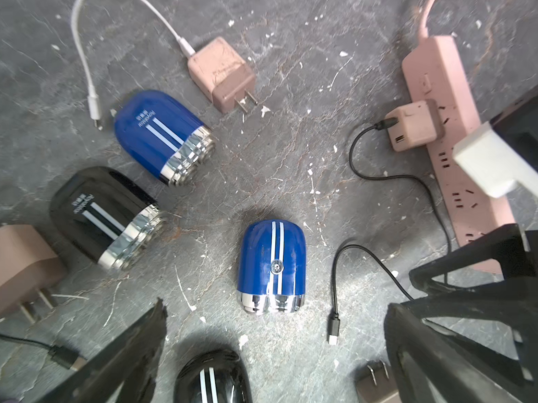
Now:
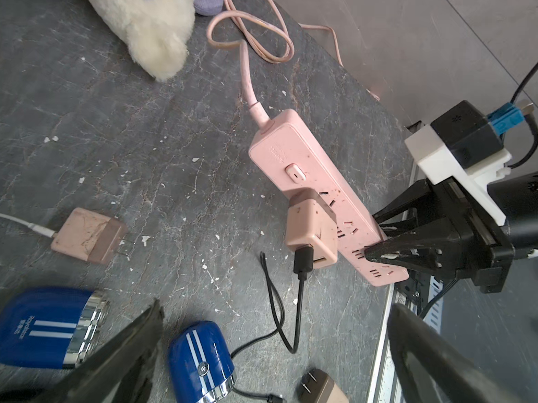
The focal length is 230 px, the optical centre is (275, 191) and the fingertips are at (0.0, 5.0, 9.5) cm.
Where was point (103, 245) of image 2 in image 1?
[230, 85]
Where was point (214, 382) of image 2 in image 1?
[282, 289]
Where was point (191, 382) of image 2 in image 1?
[260, 271]
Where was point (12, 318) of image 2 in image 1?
[138, 108]
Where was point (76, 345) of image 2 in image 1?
[175, 162]
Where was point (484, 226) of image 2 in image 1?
out of view
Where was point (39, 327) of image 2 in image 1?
[155, 125]
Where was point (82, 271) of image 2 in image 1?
[201, 108]
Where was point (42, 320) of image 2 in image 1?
[159, 120]
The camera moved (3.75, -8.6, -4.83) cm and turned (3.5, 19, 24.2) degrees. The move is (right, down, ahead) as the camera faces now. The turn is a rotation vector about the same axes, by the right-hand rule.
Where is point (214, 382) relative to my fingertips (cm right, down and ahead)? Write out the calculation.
Match in image 1: (282, 289)
Lens distortion: small, but non-square pixels can throw off triangulation
Depth ≈ 21.9 cm
Right of the camera ≈ -5.8 cm
Down from the camera ≈ 17.1 cm
From the fingertips = (right, down, depth) - fingertips = (-5.8, 17.1, 21.9) - (0.0, 5.0, 9.5) = (-5.8, 12.1, 12.4) cm
Between the fingers? no
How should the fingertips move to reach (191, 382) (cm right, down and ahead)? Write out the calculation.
Match in image 1: (260, 271)
Lens distortion: small, but non-square pixels can throw off triangulation
Depth ≈ 21.3 cm
Right of the camera ≈ -7.8 cm
Down from the camera ≈ 16.6 cm
From the fingertips = (right, down, depth) - fingertips = (-7.8, 16.6, 21.3) - (0.0, 5.0, 9.5) = (-7.8, 11.6, 11.8) cm
Between the fingers? no
